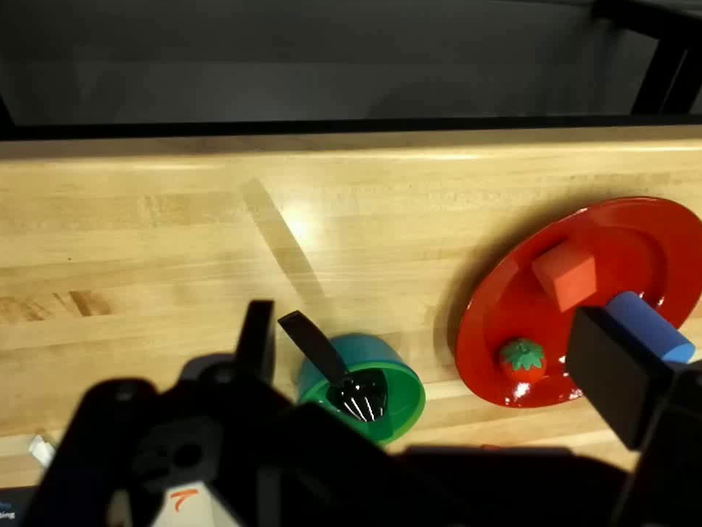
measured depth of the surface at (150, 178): 36 centimeters
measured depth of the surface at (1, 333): 40 centimeters
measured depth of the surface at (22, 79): 125 centimeters
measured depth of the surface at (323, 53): 140 centimeters
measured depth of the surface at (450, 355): 55 centimeters
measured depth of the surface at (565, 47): 157 centimeters
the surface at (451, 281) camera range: 49 centimeters
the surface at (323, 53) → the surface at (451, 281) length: 109 centimeters
